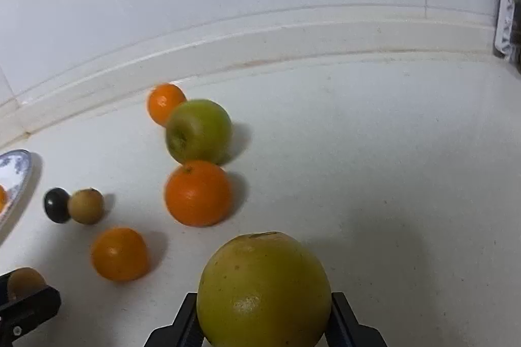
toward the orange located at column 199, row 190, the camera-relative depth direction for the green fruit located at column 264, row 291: farther
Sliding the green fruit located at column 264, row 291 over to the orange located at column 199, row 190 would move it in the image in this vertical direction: up.
